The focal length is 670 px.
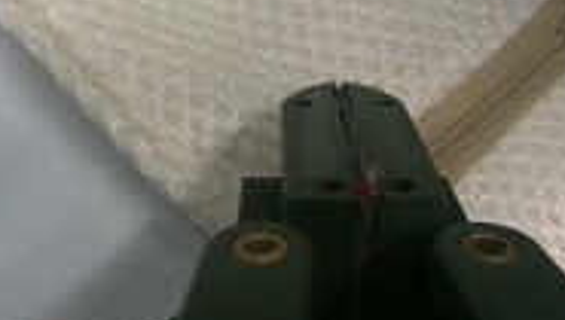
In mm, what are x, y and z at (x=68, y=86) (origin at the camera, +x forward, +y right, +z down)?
(108, -35, -12)

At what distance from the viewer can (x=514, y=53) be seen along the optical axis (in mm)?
132

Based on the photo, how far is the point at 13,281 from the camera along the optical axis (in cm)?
10.1

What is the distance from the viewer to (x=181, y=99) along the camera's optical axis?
11.3cm

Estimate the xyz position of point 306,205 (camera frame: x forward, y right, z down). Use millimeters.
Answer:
(75, 3, 5)

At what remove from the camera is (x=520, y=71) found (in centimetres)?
13.1

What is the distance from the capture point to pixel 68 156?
0.357 feet

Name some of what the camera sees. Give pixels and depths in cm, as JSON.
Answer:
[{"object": "beige zipper", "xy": [505, 80], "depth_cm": 12.9}]

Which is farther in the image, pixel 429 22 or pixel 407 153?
pixel 429 22

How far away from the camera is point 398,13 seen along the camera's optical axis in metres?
0.127

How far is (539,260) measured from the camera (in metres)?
0.069

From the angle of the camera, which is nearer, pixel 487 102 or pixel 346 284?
pixel 346 284

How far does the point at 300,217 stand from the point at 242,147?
0.106ft

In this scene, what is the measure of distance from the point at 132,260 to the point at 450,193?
0.168 feet

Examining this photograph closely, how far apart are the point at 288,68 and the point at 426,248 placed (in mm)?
56

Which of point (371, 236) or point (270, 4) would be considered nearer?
point (371, 236)

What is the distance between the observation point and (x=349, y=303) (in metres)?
0.078
